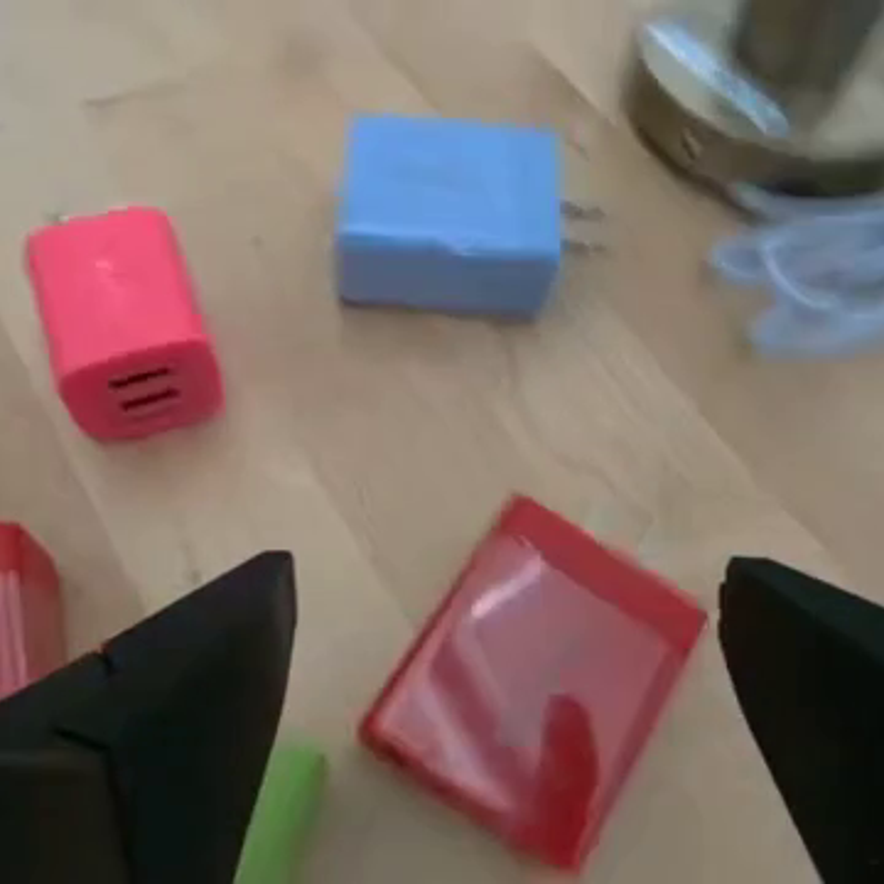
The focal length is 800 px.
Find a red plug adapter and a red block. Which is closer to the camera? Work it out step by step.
Red plug adapter: at (136, 369), depth: about 16.2 cm
Red block: at (511, 715), depth: about 13.8 cm
Depths: 13.8 < 16.2
Answer: red block
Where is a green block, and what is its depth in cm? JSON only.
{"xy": [293, 774], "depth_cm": 13.4}
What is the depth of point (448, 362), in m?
0.201
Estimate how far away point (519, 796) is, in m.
0.132
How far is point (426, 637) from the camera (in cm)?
14.4
